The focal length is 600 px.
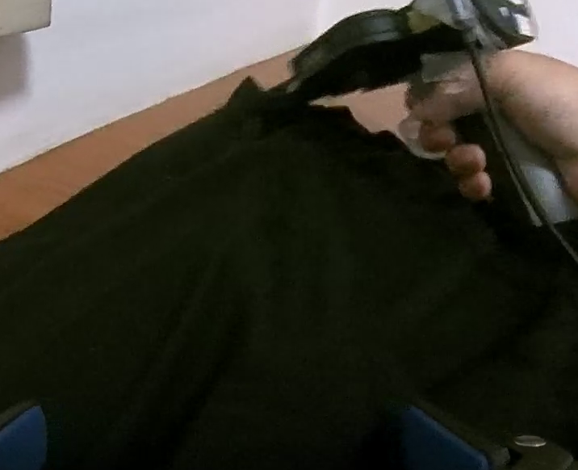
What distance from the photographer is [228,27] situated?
50.9cm

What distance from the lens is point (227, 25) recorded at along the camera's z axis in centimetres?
50.8

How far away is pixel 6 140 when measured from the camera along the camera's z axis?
30.7cm

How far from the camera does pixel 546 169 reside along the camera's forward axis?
294 millimetres

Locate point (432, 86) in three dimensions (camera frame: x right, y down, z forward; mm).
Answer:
(75, -76, 303)

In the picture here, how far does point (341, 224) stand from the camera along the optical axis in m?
0.28

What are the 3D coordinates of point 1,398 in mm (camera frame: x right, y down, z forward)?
(-82, 47, 155)

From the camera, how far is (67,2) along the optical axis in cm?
31.7

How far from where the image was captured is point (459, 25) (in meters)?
0.27

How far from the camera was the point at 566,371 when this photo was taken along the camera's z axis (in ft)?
0.68

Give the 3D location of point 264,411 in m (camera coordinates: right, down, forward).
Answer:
(-0.007, 0.053, 0.176)

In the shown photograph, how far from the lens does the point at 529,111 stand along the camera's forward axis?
0.927ft
